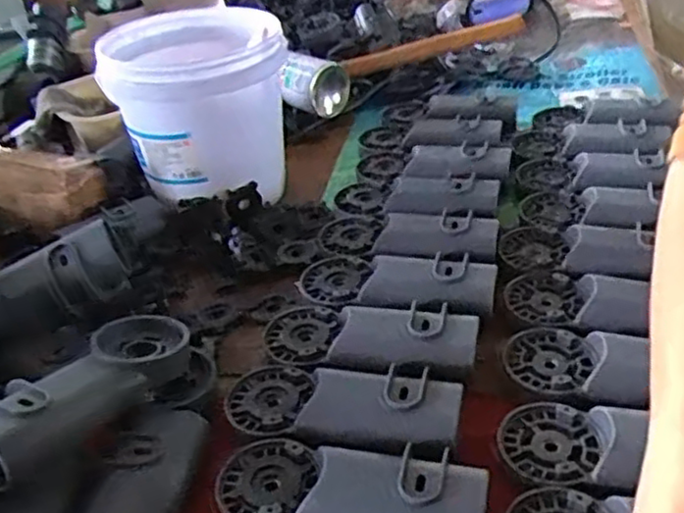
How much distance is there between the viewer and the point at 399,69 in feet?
3.166

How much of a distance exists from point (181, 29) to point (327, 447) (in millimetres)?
509

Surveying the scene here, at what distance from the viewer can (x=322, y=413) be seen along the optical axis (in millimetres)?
472

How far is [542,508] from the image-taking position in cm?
40.9

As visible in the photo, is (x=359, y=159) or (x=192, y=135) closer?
(x=192, y=135)

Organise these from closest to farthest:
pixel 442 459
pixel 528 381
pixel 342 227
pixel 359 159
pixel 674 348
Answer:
pixel 674 348 → pixel 442 459 → pixel 528 381 → pixel 342 227 → pixel 359 159

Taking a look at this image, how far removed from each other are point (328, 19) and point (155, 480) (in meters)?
0.809

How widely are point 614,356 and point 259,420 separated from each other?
9.65 inches

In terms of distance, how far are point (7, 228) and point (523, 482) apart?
528mm

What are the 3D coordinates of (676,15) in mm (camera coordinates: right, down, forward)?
(810, -584, 1695)

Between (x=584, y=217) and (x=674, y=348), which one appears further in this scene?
(x=584, y=217)

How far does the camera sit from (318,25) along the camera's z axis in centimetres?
106.1

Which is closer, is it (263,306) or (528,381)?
(528,381)

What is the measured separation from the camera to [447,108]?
0.842m

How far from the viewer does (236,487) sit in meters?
0.439

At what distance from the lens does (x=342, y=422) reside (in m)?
0.466

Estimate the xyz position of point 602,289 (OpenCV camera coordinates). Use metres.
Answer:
(0.202, 0.026, 0.546)

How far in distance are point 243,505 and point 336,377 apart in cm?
10.8

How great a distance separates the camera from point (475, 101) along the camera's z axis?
2.779ft

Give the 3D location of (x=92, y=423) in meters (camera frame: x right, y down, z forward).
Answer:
(-0.157, 0.105, 0.452)

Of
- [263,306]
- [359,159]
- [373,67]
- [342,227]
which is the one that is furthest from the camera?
[373,67]

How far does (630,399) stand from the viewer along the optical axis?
0.460 meters

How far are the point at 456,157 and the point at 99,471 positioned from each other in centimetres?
45.2
